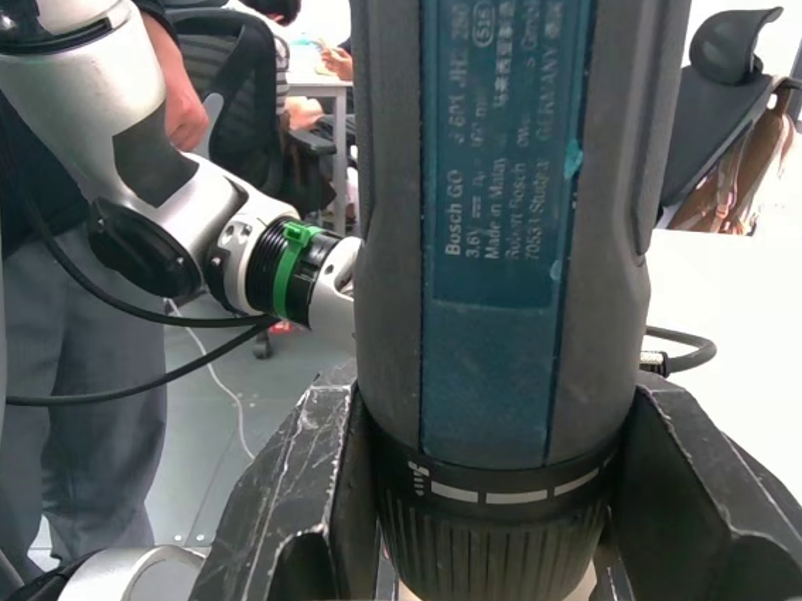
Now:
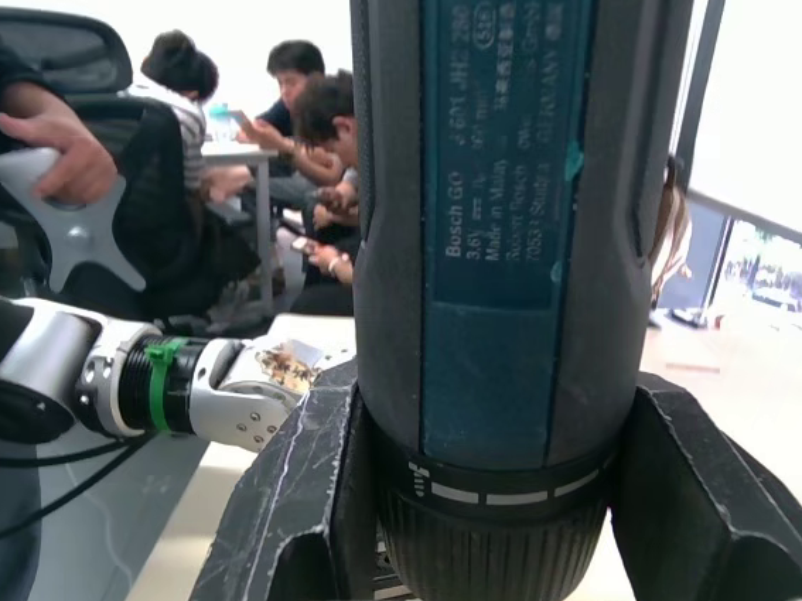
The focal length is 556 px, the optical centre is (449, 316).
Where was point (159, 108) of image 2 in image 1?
[257, 23]
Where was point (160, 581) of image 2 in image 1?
hidden
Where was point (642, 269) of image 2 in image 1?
on the gripper
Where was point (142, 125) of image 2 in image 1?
[240, 42]
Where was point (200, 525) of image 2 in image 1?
hidden
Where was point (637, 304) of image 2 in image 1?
on the gripper
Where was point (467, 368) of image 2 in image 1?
moved
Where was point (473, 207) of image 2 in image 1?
moved
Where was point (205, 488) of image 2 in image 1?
hidden
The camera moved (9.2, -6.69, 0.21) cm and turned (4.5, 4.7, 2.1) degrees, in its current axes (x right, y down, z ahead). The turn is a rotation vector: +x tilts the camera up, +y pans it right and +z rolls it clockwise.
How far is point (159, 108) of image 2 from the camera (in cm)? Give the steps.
Same point in image 1: (257, 23)
Lens distortion: small
Without the rotation = (257, 23) rotated by (-4.5, -4.7, -2.1) degrees = (203, 76)
Shift in x = 203 − 159 = 44 px
Pixels from centre = 203 − 449 = -246 px
Depth = (focal length × move right − pixels from centre × move ahead) / shift = (556 × 9.2 − (-246) × 0.21) / 44 = (5115.2 − (-51.66)) / 44 = 5166.86 / 44 = 117.4 cm
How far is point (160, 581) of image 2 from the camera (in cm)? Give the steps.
Same point in image 1: hidden, so can't triangulate
Depth ≈ 30.4 cm
